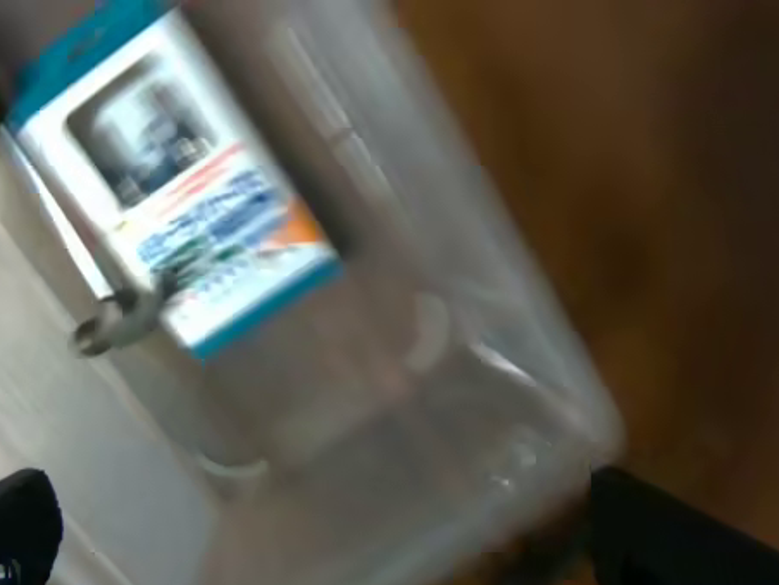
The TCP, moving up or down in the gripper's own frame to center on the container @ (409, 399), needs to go 89 mm down.
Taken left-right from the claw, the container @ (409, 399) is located 49 mm to the right.
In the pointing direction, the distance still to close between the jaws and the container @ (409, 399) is 169 mm.
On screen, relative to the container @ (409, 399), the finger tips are lower.
